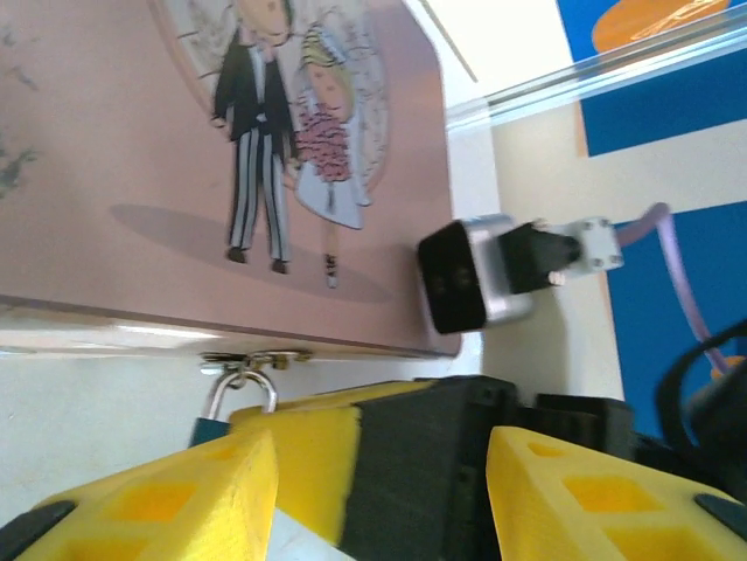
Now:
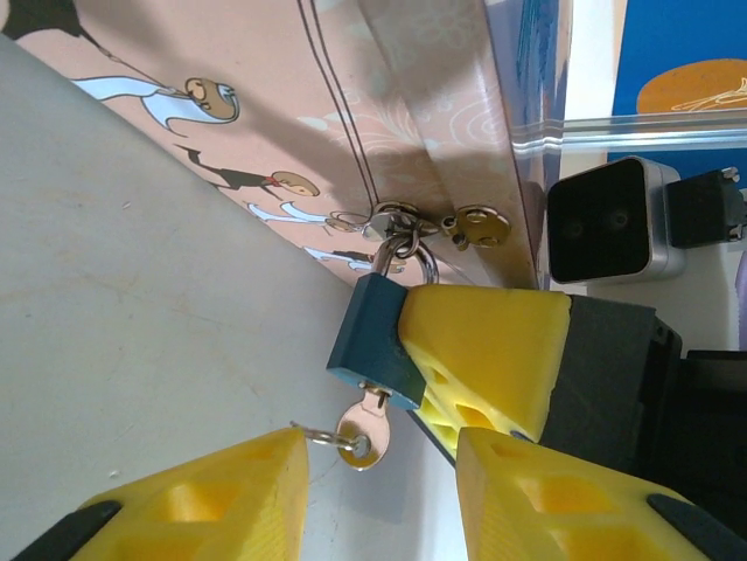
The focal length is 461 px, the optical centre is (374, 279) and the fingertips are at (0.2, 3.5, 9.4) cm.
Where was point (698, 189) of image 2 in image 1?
[517, 242]
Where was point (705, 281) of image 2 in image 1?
[550, 317]
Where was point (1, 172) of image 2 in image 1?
out of view
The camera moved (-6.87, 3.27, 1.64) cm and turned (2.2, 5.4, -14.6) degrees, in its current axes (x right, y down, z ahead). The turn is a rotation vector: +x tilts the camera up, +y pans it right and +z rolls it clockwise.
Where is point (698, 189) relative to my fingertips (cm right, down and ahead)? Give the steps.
Same point in image 1: (517, 242)
Lens distortion: small
With the camera's turn undone = (517, 242) rotated by (-2.2, -5.4, 14.6) degrees = (473, 291)
Disparity in x = 473 - 698 = -225 px
Pixels from centre = 473 - 374 = 99 px
Depth = (focal length * move right - pixels from centre * move ahead) / disparity = (461 * (-6.87) - 99 * 1.64) / (-225) = (-3167.07 - 162.36) / (-225) = -3329.43 / (-225) = 14.8 cm
Right of the camera ≈ 10.6 cm
Down from the camera ≈ -2.9 cm
From the fingertips = (right, down, depth) - fingertips = (10.6, -2.9, 14.8) - (0.2, 3.5, 9.4) = (10.4, -6.4, 5.4) cm
If I closed now, would that point be between the fingertips? no
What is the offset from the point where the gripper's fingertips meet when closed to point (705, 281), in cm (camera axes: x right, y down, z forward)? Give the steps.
Same point in image 1: (550, 317)
Lens distortion: small
With the camera's turn undone = (550, 317) rotated by (-2.2, -5.4, 14.6) degrees = (486, 370)
Disparity in x = 486 - 705 = -219 px
Pixels from centre = 486 - 374 = 112 px
Depth = (focal length * move right - pixels from centre * move ahead) / disparity = (461 * (-6.87) - 112 * 1.64) / (-219) = (-3167.07 - 183.68) / (-219) = -3350.75 / (-219) = 15.3 cm
Right of the camera ≈ 11.2 cm
Down from the camera ≈ 0.0 cm
From the fingertips = (right, down, depth) - fingertips = (11.2, 0.0, 15.3) - (0.2, 3.5, 9.4) = (11.0, -3.5, 5.9) cm
If I closed now, would that point be between the fingertips? no
